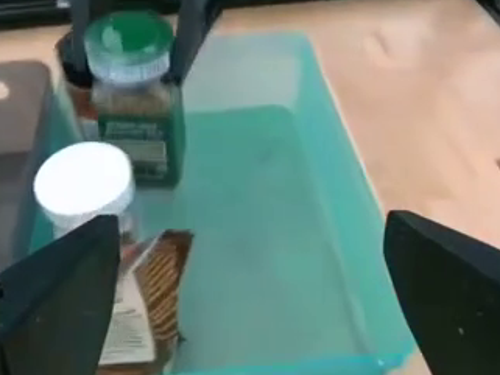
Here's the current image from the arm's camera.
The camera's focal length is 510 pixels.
**Question:** Relative to the small spice jar located at column 137, row 101, where is the brown packet located at column 144, row 332 along the camera's left/right, up/down and forward/back axes? Measure in cm. Count right and up and forward as positive.
**Answer:** (0.7, -9.9, -3.2)

**Question:** If we moved the green lid instead of the camera, which way sideways would it need to go to be horizontally centred in the photo?
**Answer:** right

**Question:** Would the gripper, opening to 9cm, be wide enough for the small spice jar located at column 137, row 101? Reply YES or NO.
**Answer:** YES

**Question:** As seen in the frame, should the small spice jar located at column 137, row 101 be carried up or down to reach the white-lidded jar located at column 84, row 182?
**Answer:** down

**Question:** Is the green lid narrow enough for gripper fingers that max out at 2cm? Reply YES or NO.
**Answer:** NO

